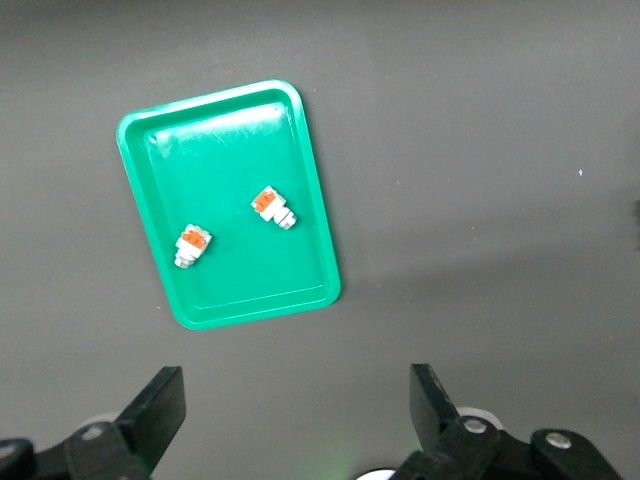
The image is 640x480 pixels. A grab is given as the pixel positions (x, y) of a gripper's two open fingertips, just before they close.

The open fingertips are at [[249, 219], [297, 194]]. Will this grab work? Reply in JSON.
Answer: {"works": true}

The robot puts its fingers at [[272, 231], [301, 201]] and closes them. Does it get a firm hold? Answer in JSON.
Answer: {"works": true}

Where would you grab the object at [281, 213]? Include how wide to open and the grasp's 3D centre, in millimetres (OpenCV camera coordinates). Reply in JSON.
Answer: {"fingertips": [[264, 222], [290, 193]], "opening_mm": 59, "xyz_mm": [-67, -53, 573]}

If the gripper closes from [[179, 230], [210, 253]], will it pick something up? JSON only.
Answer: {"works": true}

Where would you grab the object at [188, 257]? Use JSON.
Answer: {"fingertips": [[176, 236], [210, 255]]}

